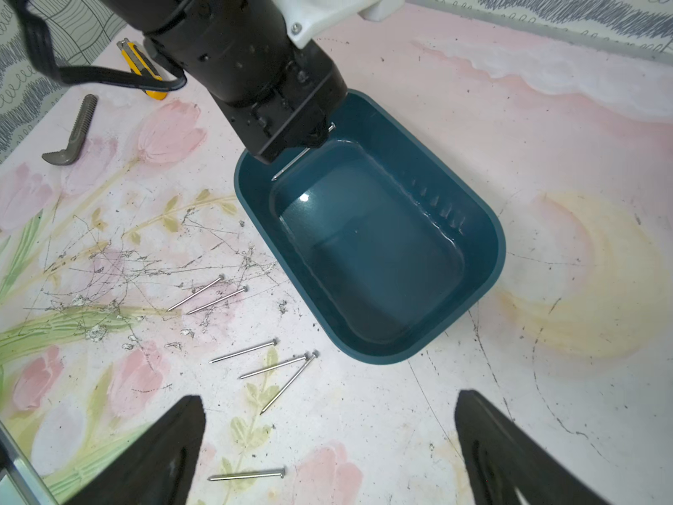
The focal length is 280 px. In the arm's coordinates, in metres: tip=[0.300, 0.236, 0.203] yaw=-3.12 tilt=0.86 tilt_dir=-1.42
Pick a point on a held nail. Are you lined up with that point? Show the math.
Held nail: pixel (291, 163)
Where the gripper would land if lowered vertically: (356, 384)
Error right in the picture: about -0.072 m
Error up in the picture: about 0.231 m
Picture right, in the arm's axes = (cos(yaw), sin(yaw)) = (cos(-3.12), sin(-3.12)) = (-1.000, -0.022)
Picture up, in the arm's axes = (-sin(yaw), cos(yaw)) = (0.022, -1.000)
Move = error right * picture right + error up * picture up = -0.072 * (-1.000, -0.022) + 0.231 * (0.022, -1.000) = (0.077, -0.229) m
Target = tip + move = (0.300, 0.236) + (0.077, -0.229) = (0.377, 0.007) m
Length of the move = sqrt(0.077^2 + (-0.229)^2) = 0.242 m
Lined up (within 0.02 m)? 0.242 >= 0.02, so no
